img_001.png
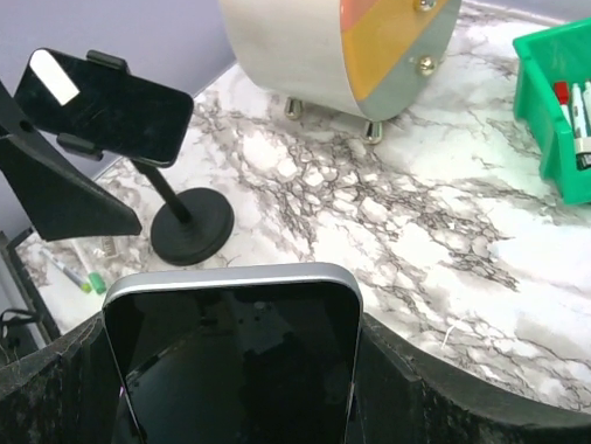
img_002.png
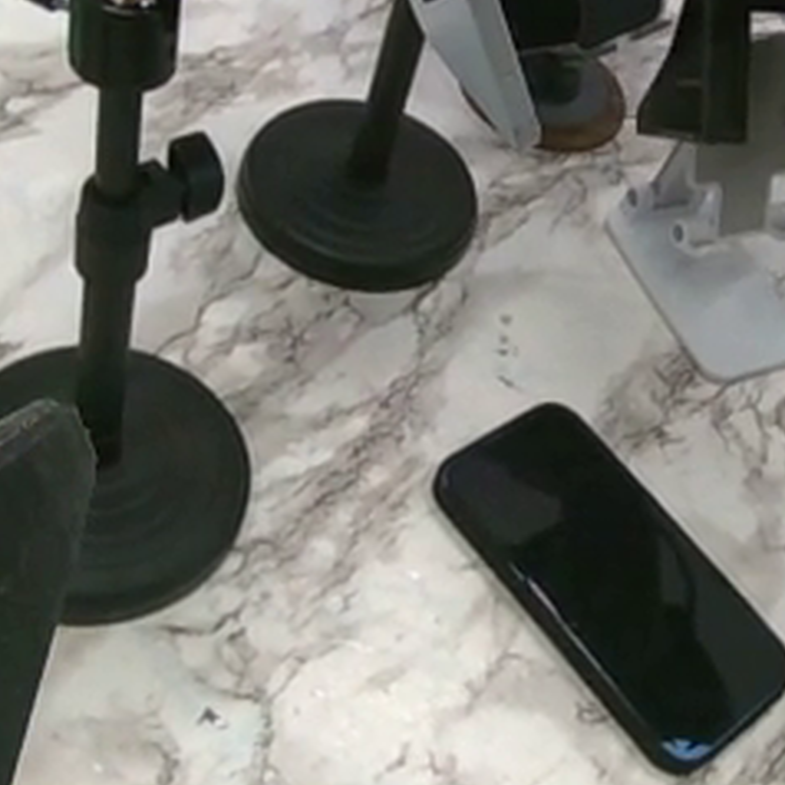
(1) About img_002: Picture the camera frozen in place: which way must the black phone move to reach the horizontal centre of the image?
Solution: left
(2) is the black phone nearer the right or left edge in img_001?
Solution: left
